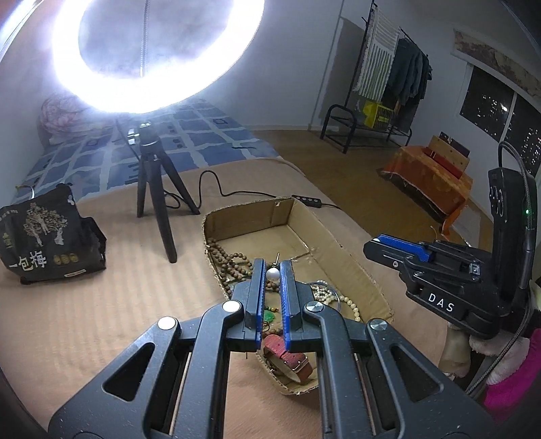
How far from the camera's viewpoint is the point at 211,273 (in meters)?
0.291

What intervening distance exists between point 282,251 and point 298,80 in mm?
1800

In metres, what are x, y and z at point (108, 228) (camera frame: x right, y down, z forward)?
(-0.304, 0.028, 0.301)

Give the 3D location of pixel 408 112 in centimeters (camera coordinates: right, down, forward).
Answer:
(156.4, -115.1, 177.9)

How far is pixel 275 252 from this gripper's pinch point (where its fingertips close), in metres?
0.205

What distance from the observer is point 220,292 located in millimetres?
268

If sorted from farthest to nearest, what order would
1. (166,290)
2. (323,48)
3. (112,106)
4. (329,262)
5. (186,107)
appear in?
(323,48) > (186,107) > (329,262) > (166,290) > (112,106)

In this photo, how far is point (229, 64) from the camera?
0.192 meters

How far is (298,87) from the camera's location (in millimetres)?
1655

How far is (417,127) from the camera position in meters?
2.201

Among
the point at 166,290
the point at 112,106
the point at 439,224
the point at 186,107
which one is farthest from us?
the point at 439,224

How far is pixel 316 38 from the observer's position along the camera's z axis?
1.343 meters

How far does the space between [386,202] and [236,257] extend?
48.39 inches

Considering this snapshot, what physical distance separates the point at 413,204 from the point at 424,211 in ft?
0.350

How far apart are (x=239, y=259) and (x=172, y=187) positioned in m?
0.242

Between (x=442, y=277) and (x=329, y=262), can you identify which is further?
(x=329, y=262)

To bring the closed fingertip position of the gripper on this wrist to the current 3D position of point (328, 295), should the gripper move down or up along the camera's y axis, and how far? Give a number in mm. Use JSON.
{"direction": "down", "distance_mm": 83}

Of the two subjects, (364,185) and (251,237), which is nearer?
(251,237)

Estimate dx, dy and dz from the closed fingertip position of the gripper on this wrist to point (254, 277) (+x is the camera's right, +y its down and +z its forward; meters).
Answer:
(-0.008, -0.003, -0.030)

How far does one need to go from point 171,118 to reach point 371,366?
3.422 feet

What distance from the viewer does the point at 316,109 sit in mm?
1919

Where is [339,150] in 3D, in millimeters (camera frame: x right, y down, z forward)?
(614, -567, 1747)

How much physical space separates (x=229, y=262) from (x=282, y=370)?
16.8 cm

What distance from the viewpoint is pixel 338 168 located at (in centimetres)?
145.3

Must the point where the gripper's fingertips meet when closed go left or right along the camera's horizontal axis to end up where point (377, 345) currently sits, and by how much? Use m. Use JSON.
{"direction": "right", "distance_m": 0.037}

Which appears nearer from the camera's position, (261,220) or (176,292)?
(176,292)

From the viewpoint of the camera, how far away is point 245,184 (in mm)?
480
